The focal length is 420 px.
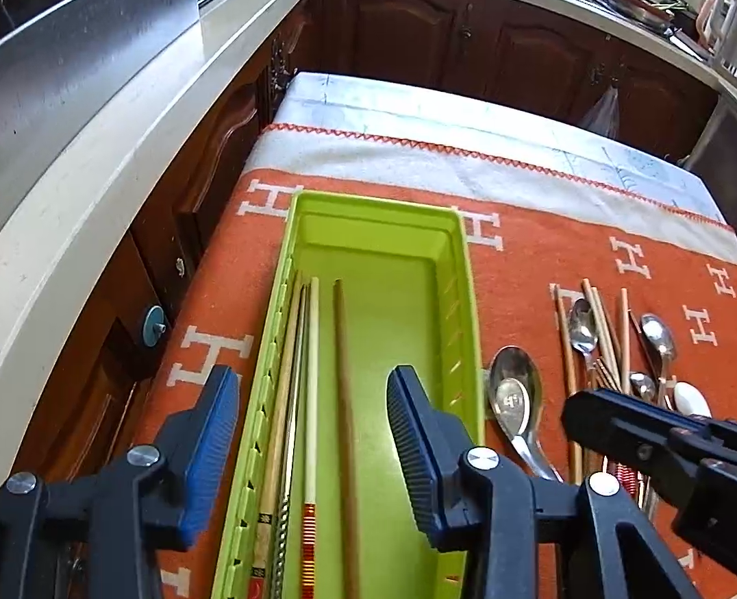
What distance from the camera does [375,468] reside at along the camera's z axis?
0.23 metres

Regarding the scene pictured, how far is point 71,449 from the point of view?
0.746ft

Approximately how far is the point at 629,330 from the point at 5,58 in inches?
18.76

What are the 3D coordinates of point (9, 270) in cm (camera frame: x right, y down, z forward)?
(-17.4, -1.2, 15.1)

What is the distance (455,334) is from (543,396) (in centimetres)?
8.4

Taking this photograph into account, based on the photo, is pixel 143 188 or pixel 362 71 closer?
pixel 143 188

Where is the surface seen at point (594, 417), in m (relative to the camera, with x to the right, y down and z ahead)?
(0.079, 0.041, 0.127)

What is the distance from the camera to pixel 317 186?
0.35 meters

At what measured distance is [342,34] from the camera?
853 millimetres

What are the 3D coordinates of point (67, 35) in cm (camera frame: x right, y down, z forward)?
(-17.8, -16.1, 17.0)

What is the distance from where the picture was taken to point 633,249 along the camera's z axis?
376 mm

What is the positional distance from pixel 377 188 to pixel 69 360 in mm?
280

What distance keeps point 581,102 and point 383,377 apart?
102.4 centimetres

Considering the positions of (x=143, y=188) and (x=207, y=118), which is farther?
(x=207, y=118)

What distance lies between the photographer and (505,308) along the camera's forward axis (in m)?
0.31

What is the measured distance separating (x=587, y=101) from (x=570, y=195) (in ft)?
2.43

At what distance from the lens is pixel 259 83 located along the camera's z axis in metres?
0.50

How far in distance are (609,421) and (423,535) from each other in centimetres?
13.5

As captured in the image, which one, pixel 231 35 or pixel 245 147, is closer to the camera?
pixel 231 35

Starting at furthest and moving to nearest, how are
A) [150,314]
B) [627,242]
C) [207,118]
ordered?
1. [627,242]
2. [207,118]
3. [150,314]

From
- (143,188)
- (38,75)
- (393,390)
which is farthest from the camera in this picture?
(143,188)

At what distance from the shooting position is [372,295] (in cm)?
29.5

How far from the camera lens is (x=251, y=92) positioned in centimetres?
47.8
